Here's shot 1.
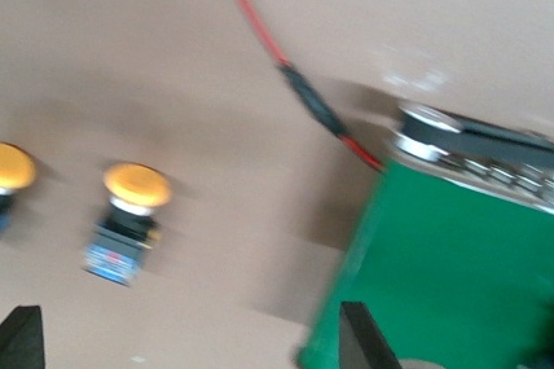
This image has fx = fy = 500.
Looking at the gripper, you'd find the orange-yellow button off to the left in this shot.
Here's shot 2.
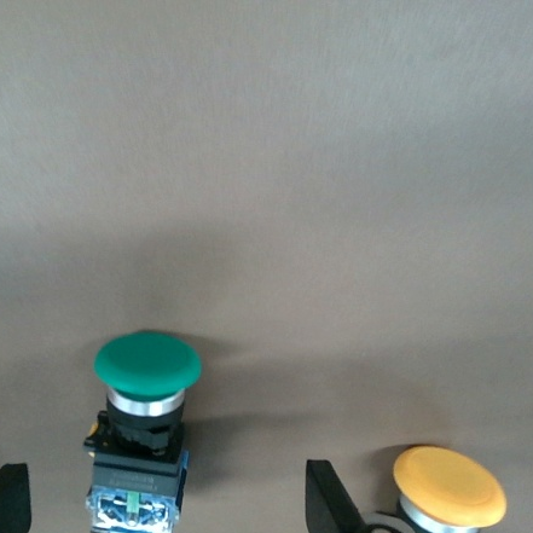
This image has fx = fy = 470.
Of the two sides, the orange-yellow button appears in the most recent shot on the right.
